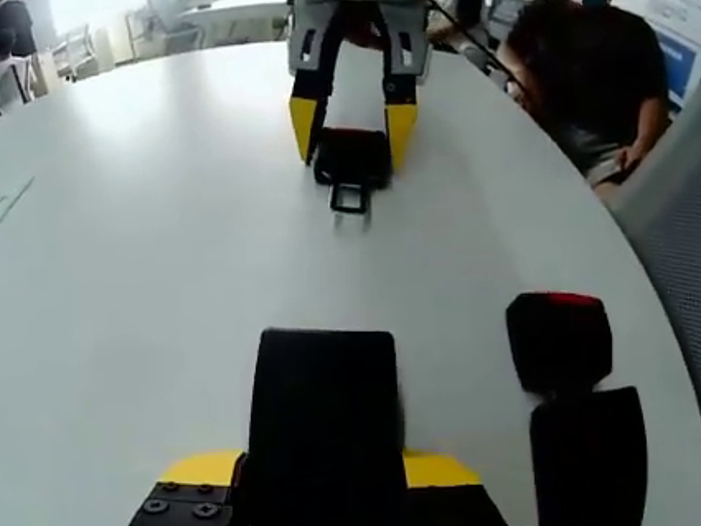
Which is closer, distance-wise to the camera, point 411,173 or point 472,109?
point 411,173

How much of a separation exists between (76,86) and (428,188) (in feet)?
2.430

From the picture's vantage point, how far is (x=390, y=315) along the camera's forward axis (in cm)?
16.6

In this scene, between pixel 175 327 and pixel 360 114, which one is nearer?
pixel 175 327

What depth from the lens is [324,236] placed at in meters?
0.199

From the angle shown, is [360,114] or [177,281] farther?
[360,114]

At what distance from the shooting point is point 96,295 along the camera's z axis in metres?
0.158

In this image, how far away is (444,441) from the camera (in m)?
0.126

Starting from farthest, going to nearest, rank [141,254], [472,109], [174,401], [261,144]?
[472,109] → [261,144] → [141,254] → [174,401]

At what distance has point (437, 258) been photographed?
194 mm

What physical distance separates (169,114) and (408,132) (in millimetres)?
266

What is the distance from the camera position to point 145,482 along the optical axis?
101 mm

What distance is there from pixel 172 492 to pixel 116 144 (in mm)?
337

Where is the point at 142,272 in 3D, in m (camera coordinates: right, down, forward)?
(-0.117, 0.004, 0.172)

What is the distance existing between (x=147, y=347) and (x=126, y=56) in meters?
4.553

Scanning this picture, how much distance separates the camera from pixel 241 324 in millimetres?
156

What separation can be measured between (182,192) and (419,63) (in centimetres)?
19.0

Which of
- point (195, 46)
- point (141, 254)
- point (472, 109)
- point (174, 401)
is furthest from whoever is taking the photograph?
point (195, 46)

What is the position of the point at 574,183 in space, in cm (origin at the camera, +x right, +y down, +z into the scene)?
(21.4, -7.7, 27.5)

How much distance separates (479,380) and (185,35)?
2309 millimetres

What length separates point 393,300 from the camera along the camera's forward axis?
0.172 metres

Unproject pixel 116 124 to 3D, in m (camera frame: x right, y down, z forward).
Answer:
(-0.266, -0.168, 0.315)

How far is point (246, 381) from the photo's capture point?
137mm
